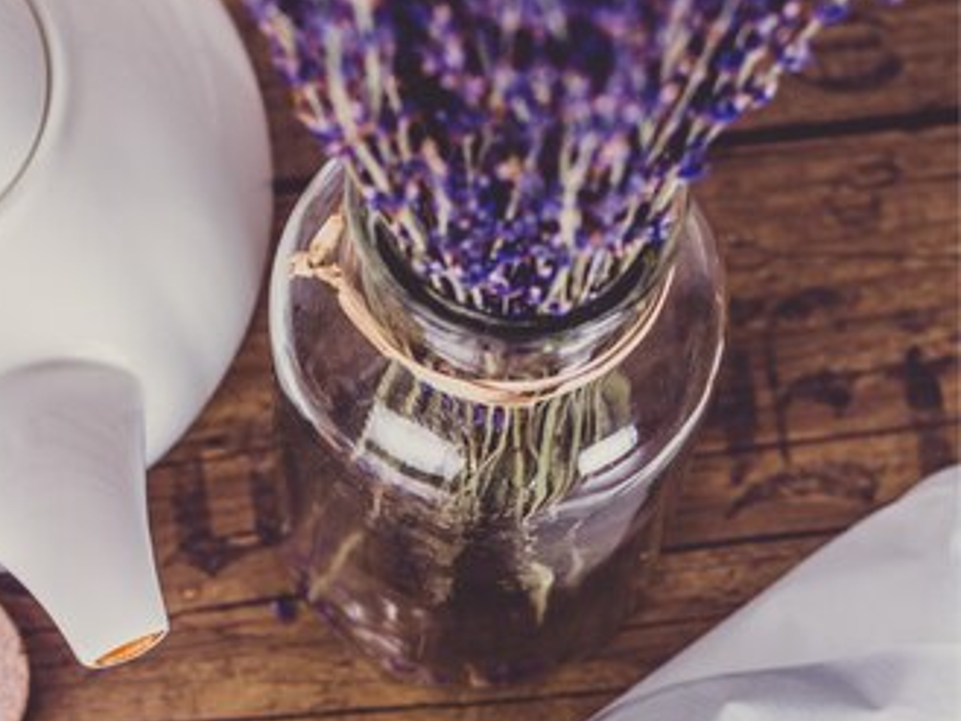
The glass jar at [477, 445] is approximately 81 mm in width.
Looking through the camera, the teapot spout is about 585 mm away.
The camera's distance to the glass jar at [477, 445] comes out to 608 mm.
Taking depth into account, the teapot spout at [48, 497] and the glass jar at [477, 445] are 85 mm apart.
